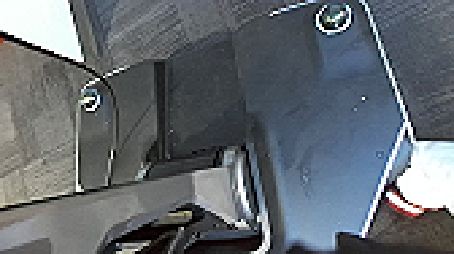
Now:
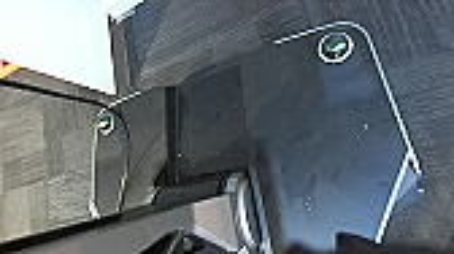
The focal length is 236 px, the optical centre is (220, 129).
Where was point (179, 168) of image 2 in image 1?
[170, 145]
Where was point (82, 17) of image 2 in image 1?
out of view
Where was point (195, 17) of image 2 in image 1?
out of view
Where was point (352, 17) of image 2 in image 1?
out of view
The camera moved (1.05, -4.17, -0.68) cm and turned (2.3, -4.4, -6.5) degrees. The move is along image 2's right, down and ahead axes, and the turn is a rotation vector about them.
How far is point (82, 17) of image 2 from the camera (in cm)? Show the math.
Match in image 1: out of view, so can't triangulate
Depth ≈ 83.3 cm
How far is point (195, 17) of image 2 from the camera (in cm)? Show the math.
Match in image 1: out of view, so can't triangulate
Depth ≈ 85.8 cm
